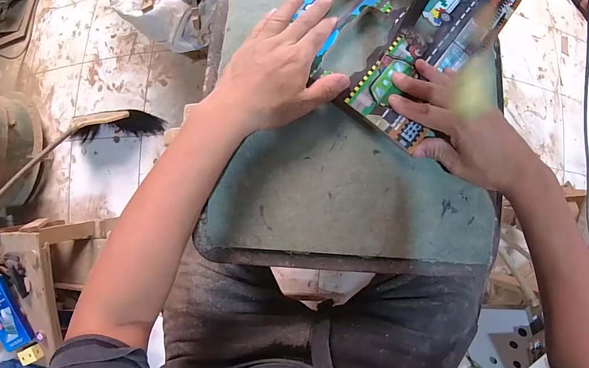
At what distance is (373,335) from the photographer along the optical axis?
1.414 ft

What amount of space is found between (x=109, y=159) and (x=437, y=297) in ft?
3.512

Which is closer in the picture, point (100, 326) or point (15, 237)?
point (100, 326)

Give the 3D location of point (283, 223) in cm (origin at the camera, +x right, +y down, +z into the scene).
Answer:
(-1.2, 4.3, 38.0)

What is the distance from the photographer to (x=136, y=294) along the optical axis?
27.4 centimetres

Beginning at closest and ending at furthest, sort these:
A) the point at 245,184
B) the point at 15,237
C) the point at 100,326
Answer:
the point at 100,326, the point at 245,184, the point at 15,237

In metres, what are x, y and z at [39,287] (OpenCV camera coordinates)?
(-0.539, 0.191, 0.575)

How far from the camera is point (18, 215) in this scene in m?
1.075

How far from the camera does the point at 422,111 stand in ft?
1.109

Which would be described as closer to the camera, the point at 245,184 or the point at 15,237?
the point at 245,184

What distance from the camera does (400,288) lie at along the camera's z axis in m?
0.461

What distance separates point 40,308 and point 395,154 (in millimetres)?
731

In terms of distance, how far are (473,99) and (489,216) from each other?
0.482 feet

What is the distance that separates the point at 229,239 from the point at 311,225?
0.091m

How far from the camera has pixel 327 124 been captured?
387 millimetres

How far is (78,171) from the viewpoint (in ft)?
3.550

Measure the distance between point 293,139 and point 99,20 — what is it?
1193 millimetres

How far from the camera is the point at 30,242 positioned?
573 millimetres

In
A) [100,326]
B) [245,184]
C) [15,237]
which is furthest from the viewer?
[15,237]

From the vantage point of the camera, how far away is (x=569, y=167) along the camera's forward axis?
40.93 inches

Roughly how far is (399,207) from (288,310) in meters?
0.201

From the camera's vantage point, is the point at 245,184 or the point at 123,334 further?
the point at 245,184

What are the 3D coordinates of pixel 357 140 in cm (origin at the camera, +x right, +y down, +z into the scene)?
(6.8, -4.9, 38.6)
